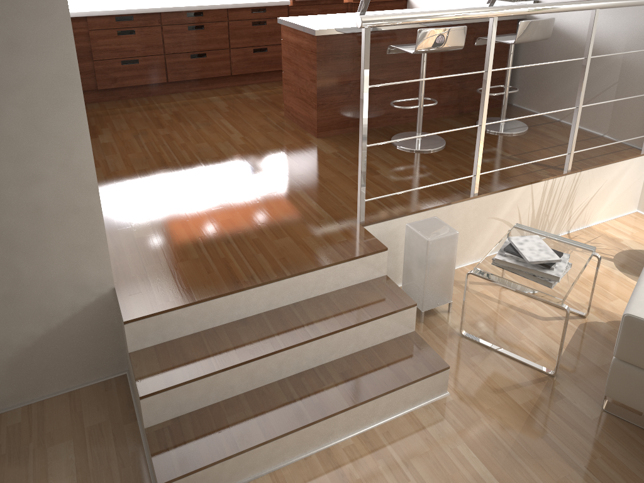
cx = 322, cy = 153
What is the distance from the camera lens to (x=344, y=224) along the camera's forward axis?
2828 millimetres

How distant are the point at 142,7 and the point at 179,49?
0.48m

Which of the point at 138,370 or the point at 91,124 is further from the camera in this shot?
the point at 91,124

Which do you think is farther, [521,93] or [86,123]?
[521,93]

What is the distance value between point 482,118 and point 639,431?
1.57m

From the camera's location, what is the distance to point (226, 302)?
230cm

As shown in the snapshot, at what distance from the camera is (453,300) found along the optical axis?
2.98m

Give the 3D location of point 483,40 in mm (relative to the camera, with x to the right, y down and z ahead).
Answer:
(1221, -850, 4151)

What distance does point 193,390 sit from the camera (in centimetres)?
206

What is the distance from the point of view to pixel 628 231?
3.67 m

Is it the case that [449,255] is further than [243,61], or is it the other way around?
[243,61]

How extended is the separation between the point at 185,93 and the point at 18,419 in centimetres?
340

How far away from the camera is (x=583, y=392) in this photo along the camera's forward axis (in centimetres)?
237

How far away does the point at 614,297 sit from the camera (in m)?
3.00

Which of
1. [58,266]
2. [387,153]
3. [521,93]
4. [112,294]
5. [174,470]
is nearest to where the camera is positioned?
[174,470]

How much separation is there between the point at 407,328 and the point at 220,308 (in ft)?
2.78

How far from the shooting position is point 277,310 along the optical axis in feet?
7.94

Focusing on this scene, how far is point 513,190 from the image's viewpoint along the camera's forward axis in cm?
327

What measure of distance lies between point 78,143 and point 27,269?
0.54m

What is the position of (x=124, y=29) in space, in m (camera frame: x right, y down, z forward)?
(-1.72, -1.08, 4.79)

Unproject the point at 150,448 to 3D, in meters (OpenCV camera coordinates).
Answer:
(-0.60, 1.04, 1.94)

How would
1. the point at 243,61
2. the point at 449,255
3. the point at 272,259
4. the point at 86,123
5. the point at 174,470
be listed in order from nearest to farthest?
the point at 174,470 < the point at 86,123 < the point at 272,259 < the point at 449,255 < the point at 243,61

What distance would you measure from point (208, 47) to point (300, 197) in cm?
258
